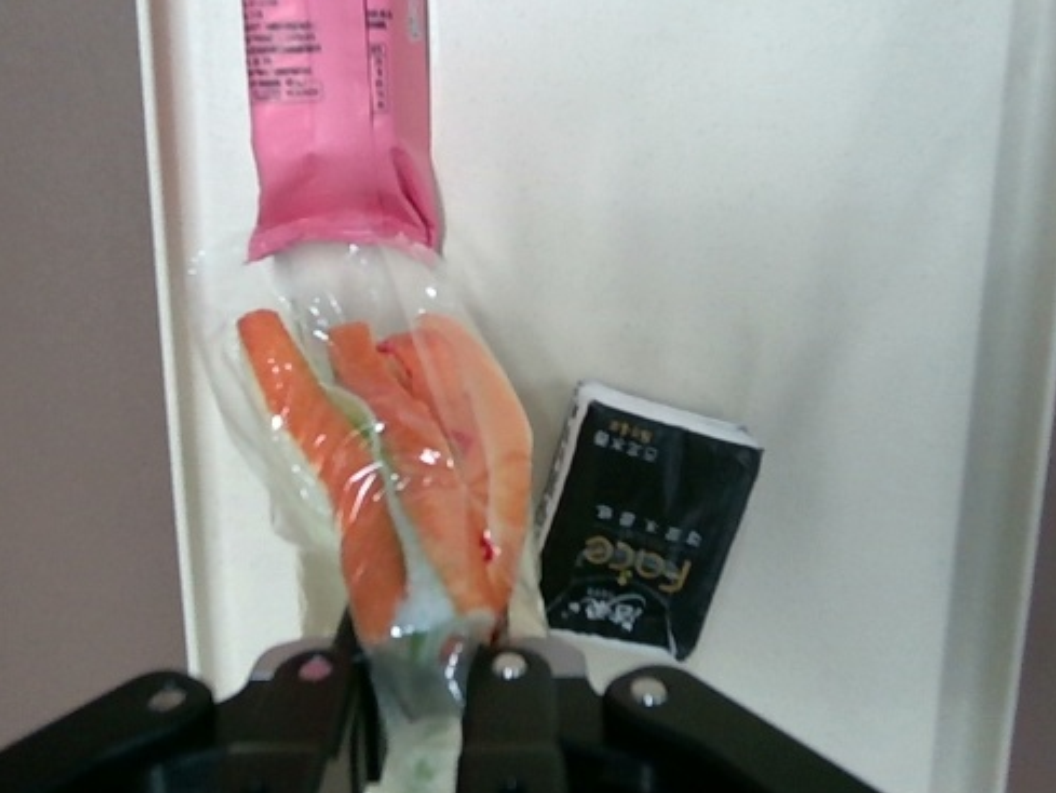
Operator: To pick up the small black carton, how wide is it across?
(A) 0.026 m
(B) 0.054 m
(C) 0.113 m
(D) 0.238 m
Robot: (B)
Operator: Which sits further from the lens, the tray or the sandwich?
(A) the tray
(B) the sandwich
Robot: (A)
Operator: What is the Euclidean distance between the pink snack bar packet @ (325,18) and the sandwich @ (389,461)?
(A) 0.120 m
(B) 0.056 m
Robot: (A)
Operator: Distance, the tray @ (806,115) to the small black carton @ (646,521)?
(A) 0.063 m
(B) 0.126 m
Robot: (B)
